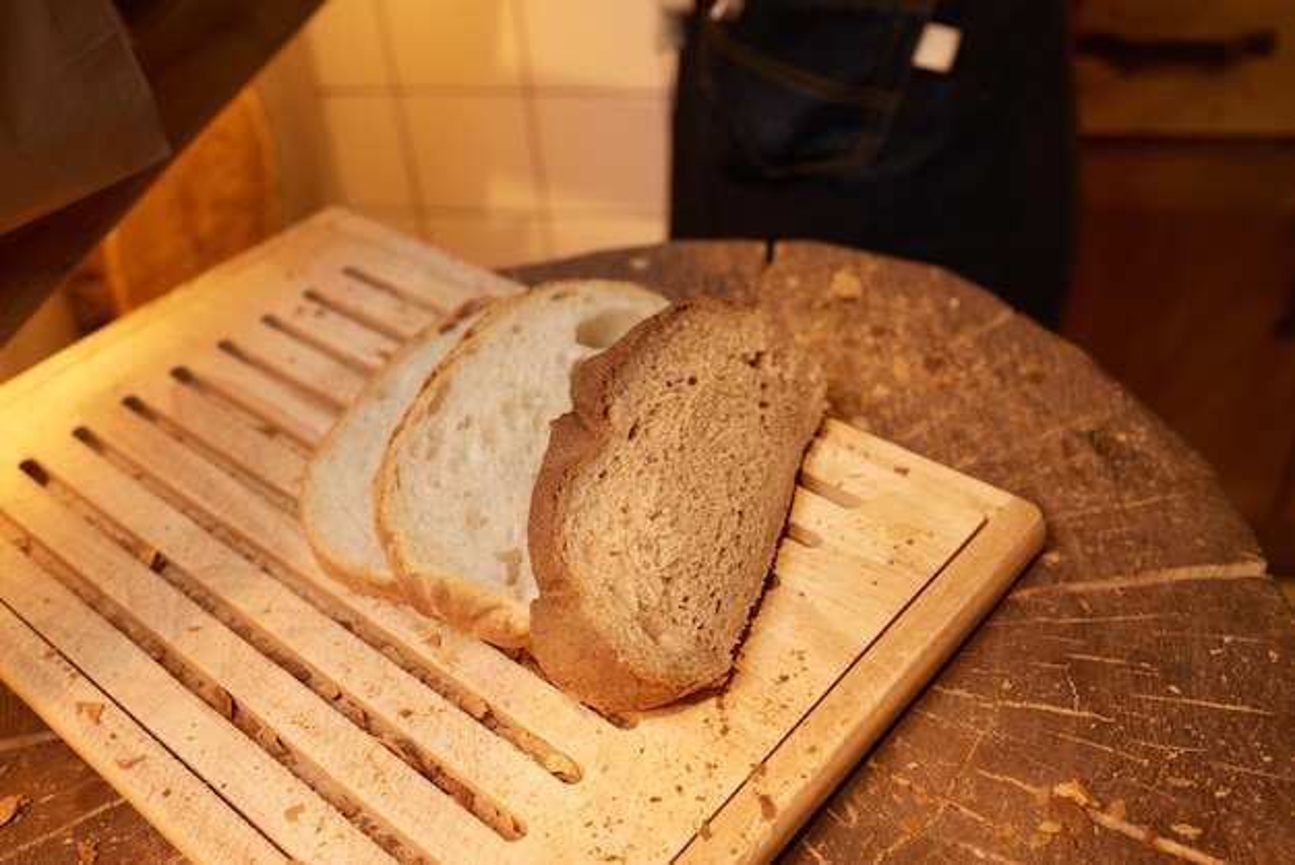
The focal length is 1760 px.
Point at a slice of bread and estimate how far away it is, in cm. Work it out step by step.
Location: (667, 503)
Edge pixels: (596, 706), (737, 309)
Size in pixels = √((737 - 596)² + (706 - 309)²) = 421 px
Actual size ≈ 14.0 cm
Distance = focal length × actual size / size in pixels = 1760 × 14.0 / 421 = 58.5 cm
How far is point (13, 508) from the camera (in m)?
0.652
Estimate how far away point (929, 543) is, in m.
0.603
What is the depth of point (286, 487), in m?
0.652
